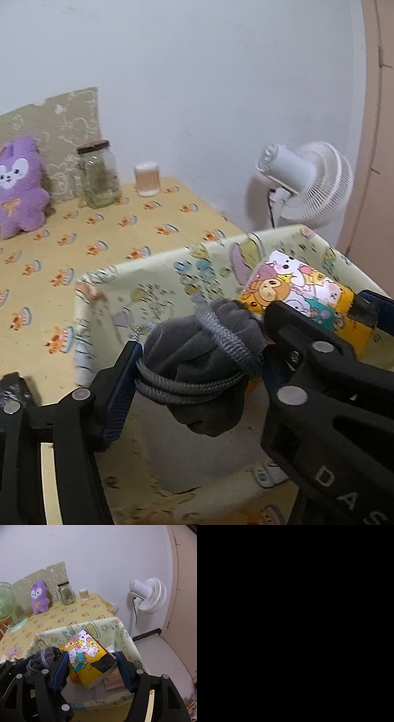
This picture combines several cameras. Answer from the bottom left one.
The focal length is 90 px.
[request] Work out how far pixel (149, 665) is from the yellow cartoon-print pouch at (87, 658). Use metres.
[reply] Roughly 1.065 metres.
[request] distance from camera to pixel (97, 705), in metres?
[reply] Roughly 0.069 metres.
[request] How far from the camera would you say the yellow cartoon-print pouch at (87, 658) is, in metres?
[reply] Roughly 0.102 metres.
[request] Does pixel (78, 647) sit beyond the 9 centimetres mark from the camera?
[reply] Yes.
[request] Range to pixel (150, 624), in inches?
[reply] Roughly 41.9 inches.
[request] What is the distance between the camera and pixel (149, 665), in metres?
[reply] Roughly 0.872 metres.
